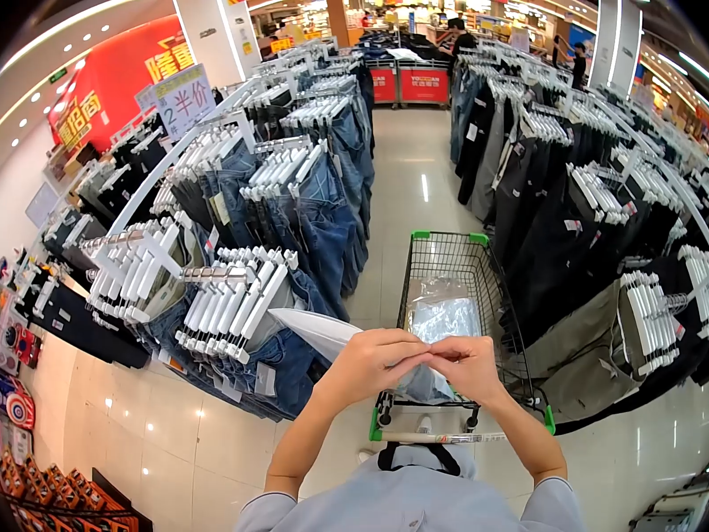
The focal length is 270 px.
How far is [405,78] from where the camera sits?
324.3cm

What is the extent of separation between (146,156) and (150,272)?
7.309 ft

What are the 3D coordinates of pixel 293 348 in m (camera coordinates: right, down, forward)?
(-0.189, 0.253, 0.796)

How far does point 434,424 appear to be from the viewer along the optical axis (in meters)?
1.308

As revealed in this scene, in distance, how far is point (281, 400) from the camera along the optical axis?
75.3 cm

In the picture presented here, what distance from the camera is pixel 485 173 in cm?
179.5

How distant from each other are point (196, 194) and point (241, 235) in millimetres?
245

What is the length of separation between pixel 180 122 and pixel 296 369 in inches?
37.12

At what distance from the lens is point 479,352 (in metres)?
0.305

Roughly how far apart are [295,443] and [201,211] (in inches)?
36.15

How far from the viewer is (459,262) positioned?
1.290 meters

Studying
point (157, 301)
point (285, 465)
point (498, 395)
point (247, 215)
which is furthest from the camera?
point (247, 215)

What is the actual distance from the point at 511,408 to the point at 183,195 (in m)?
1.142

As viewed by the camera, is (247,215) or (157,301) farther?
(247,215)

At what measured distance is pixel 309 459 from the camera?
351 mm

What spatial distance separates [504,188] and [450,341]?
1337mm

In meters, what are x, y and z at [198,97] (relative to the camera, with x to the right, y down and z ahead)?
(-0.584, -0.642, 0.747)

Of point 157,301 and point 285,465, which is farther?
point 157,301

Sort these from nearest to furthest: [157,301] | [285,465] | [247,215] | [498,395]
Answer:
[498,395] < [285,465] < [157,301] < [247,215]

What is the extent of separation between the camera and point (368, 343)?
0.998ft

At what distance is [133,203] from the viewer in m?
0.556

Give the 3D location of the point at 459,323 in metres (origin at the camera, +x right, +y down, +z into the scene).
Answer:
(0.506, 0.272, 1.218)
